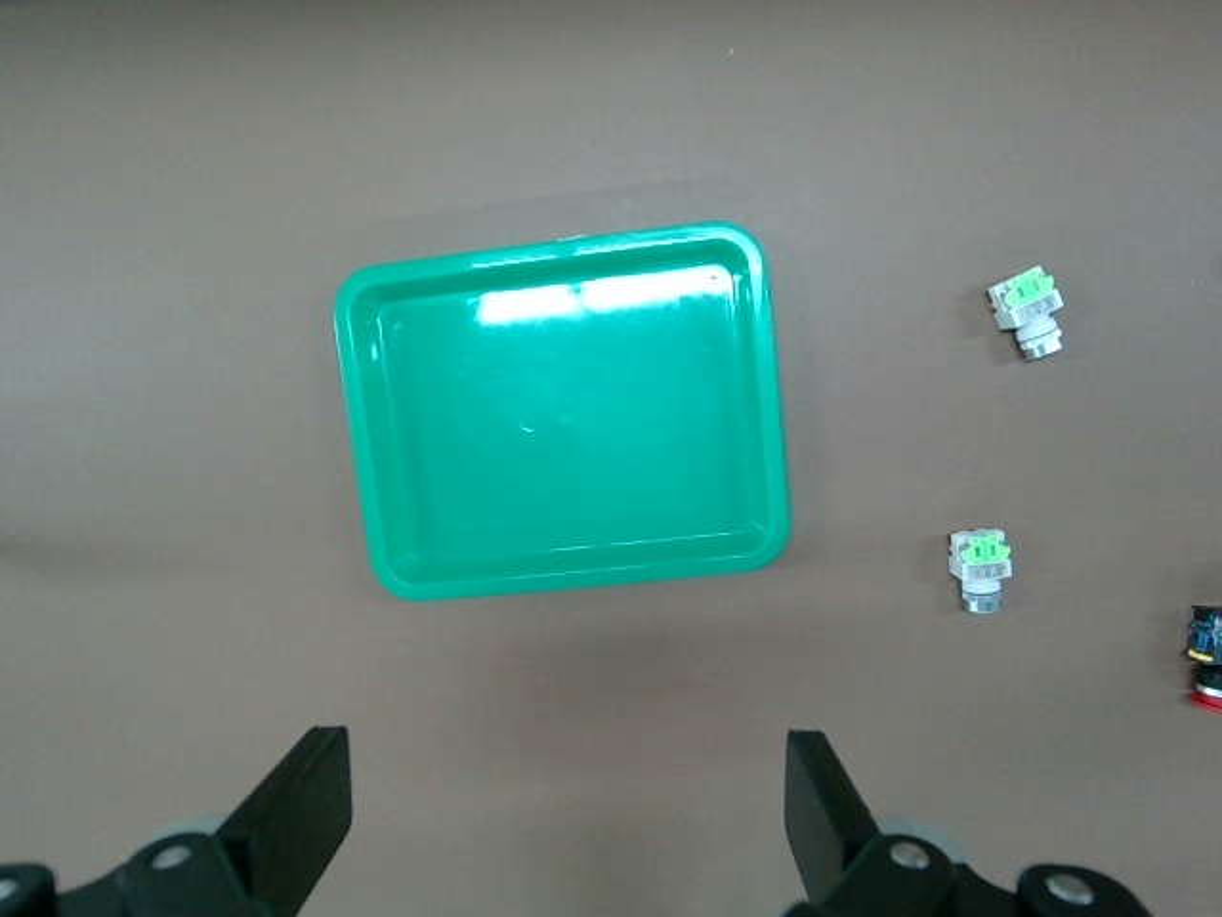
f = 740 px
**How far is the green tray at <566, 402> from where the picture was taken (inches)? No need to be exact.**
approximately 24 inches

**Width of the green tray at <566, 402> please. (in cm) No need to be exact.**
approximately 34 centimeters

